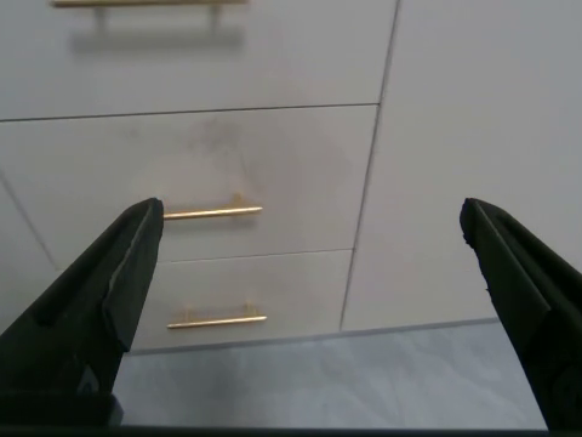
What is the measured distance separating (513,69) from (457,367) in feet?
1.891

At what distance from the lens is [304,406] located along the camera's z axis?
718 millimetres

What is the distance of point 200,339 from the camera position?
68.9 cm

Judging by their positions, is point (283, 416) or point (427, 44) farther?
point (283, 416)

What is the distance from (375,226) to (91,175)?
35.5 cm

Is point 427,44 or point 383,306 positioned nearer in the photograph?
point 427,44

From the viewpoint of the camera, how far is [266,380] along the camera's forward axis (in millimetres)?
749

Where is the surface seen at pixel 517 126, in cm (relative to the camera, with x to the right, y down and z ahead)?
(25.5, -10.4, 44.8)

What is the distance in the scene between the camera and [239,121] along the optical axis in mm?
402

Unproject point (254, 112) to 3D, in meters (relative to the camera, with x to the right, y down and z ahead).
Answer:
(-0.038, -0.107, 0.397)

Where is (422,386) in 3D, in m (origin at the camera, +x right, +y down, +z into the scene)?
(0.244, 0.314, 0.738)

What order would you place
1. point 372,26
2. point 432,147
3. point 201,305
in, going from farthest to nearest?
point 201,305
point 432,147
point 372,26

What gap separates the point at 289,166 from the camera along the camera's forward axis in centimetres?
45.1

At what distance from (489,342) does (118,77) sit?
800 millimetres

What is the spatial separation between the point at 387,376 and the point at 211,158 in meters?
0.556

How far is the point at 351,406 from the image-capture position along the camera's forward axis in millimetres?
717

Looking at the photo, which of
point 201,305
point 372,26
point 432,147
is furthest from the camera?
point 201,305

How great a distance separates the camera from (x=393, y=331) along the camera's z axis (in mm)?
808

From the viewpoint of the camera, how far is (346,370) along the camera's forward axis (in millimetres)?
759

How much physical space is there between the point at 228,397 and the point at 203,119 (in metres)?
0.547

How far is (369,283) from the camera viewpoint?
636 millimetres

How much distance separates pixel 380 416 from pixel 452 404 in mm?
136
